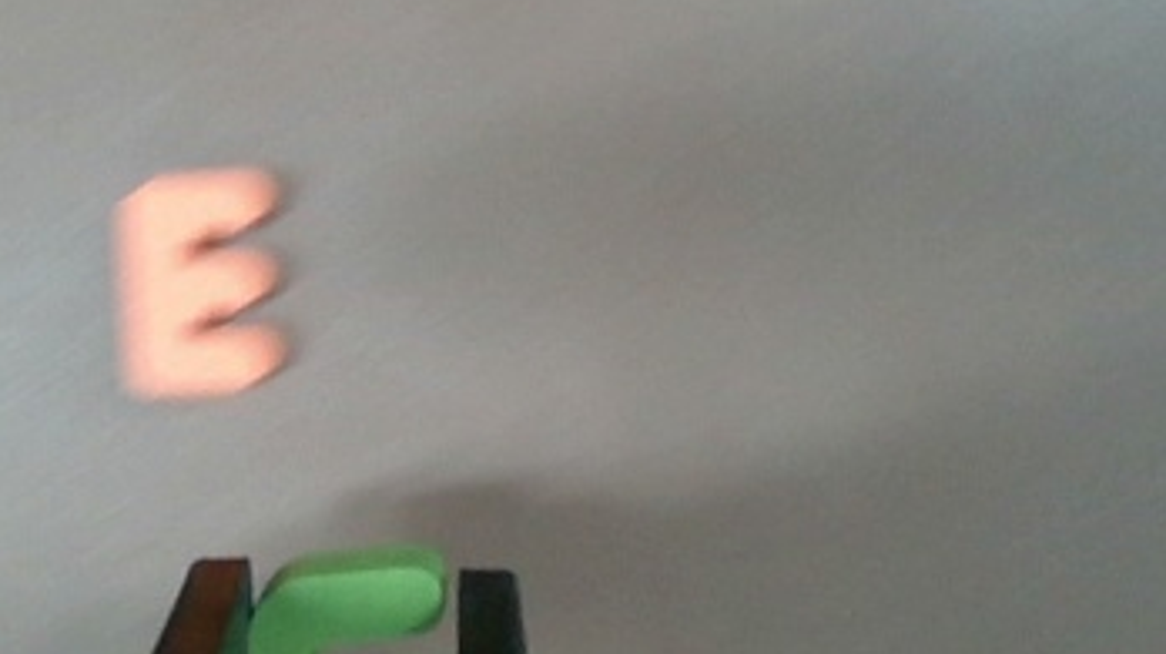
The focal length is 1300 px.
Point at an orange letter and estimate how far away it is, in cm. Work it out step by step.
Location: (196, 286)
Endpoints: (196, 169), (206, 397)
Apparent size = √((206 − 196)² + (397 − 169)²) = 228 px
Real size ≈ 3.4 cm
Depth = focal length × real size / apparent size = 1300 × 3.4 / 228 = 19.4 cm
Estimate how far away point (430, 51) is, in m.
0.20
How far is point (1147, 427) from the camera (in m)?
0.19
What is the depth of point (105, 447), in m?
0.20
